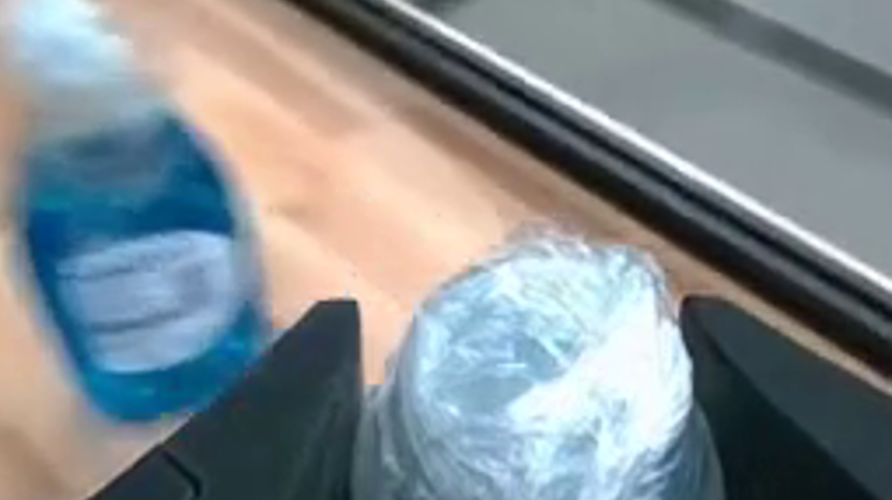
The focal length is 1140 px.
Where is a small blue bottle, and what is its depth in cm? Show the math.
Position in the image: (141, 260)
Edges: (23, 239), (203, 146)
Size in pixels = sqrt((203 - 23)**2 + (239 - 146)**2) = 203 px
Real size ~ 6.2 cm
Distance from the camera = focal length * real size / size in pixels = 1140 * 6.2 / 203 = 34.8 cm
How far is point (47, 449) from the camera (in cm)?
40.0
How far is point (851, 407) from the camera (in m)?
0.081
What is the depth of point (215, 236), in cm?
36.8
